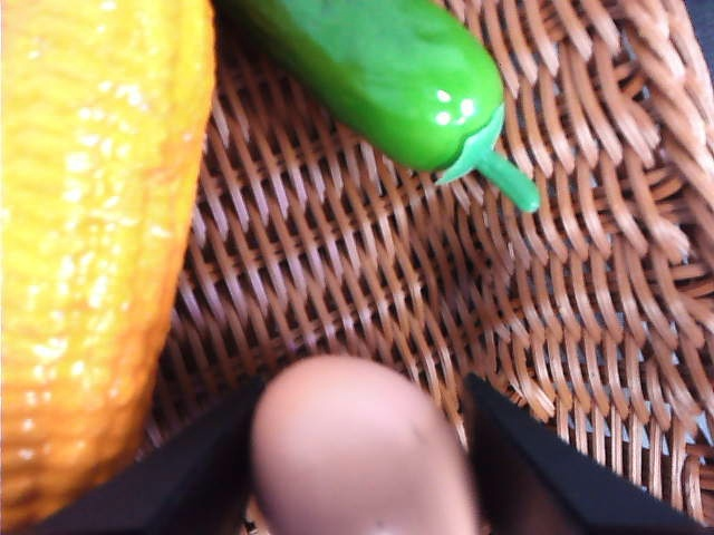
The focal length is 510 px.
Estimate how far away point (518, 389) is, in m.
0.147
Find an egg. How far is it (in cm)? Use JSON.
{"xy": [355, 454], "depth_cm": 8.5}
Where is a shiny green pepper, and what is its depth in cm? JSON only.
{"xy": [395, 67], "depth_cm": 10.3}
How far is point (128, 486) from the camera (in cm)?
7.7
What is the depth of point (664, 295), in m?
0.112
